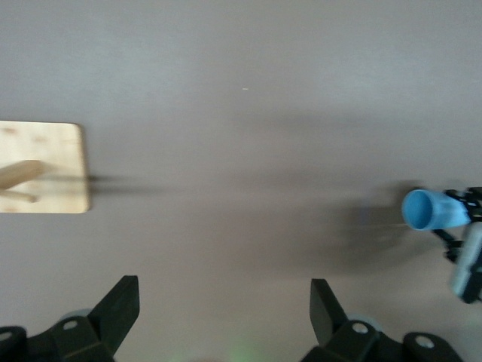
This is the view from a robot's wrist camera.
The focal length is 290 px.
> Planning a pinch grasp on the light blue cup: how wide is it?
6.6 centimetres
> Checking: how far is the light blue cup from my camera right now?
54.8 centimetres
